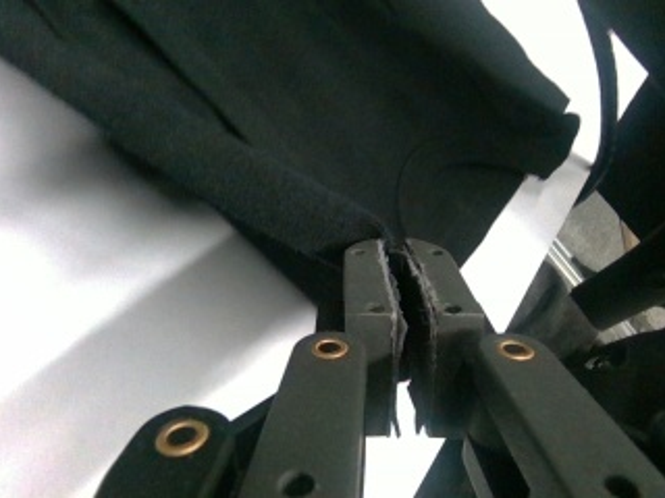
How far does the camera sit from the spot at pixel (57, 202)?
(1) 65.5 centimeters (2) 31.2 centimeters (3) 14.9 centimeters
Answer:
3
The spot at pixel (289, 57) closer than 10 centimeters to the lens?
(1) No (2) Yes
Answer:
1
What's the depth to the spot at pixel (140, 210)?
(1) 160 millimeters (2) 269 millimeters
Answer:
1
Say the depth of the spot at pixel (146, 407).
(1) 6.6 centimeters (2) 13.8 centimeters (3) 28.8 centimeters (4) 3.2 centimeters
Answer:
2
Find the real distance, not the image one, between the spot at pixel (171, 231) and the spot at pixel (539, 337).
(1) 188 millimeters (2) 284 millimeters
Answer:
2
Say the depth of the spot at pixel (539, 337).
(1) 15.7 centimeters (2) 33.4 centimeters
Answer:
2
